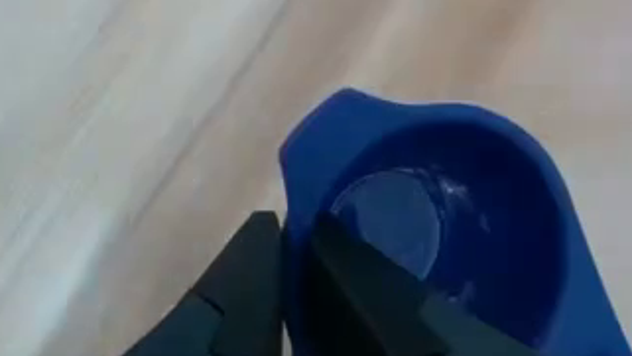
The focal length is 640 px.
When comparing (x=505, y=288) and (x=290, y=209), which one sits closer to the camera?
(x=290, y=209)

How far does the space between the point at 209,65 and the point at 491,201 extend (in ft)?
0.395

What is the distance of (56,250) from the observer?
191 millimetres

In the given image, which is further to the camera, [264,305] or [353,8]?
[353,8]

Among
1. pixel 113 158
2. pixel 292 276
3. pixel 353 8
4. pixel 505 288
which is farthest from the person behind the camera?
pixel 353 8

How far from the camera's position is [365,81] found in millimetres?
230

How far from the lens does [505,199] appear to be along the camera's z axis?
130 millimetres

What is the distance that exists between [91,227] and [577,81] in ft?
0.603

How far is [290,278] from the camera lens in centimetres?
9.4

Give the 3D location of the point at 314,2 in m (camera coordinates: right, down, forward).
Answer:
(-0.001, -0.065, 0.234)

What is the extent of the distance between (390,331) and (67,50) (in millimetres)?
178

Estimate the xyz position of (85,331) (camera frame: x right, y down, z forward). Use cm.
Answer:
(-6.9, 4.6, 18.8)

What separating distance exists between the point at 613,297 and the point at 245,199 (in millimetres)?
127

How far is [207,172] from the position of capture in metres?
0.209

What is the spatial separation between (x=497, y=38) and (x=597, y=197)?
0.220 feet

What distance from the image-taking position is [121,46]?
21.3 centimetres

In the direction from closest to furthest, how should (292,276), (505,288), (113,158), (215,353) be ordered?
1. (215,353)
2. (292,276)
3. (505,288)
4. (113,158)

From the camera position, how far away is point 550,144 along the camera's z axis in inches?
9.45

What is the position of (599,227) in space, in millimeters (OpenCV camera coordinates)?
(96, 16, 236)

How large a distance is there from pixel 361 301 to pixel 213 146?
14.5 centimetres

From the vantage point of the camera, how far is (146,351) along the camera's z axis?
62 millimetres

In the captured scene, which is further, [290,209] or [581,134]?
[581,134]

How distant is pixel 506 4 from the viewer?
25.3 cm
